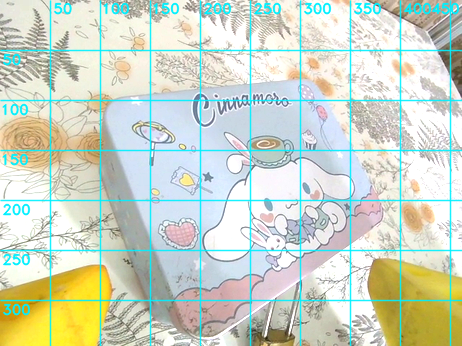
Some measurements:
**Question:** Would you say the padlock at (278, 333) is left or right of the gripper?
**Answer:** Right

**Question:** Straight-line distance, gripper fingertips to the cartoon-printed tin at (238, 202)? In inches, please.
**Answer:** 2.6 inches

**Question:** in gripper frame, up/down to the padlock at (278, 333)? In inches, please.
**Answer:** Down 4.7 inches

